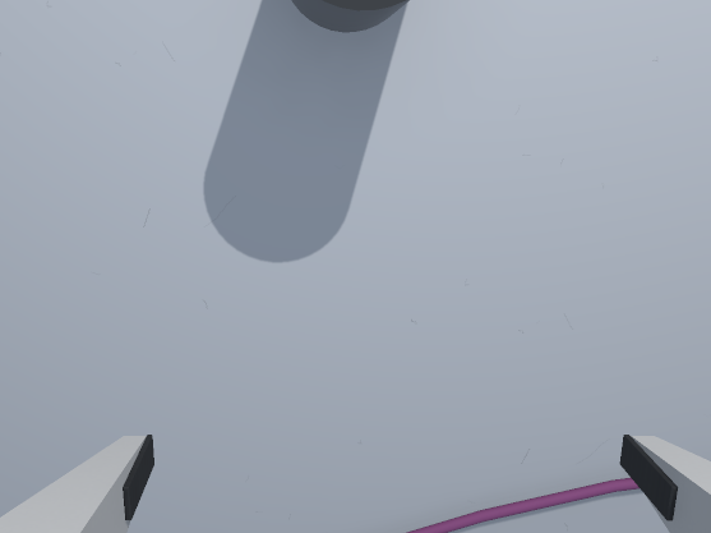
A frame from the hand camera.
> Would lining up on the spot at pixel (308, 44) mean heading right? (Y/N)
N.
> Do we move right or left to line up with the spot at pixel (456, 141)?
Right.
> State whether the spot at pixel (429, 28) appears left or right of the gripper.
Right.
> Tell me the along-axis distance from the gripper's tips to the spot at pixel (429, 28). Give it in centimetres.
Around 8.3 cm.
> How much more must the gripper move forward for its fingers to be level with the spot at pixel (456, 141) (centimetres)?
Around 8.3 cm.
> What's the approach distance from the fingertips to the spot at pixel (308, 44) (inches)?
Around 3.3 in.
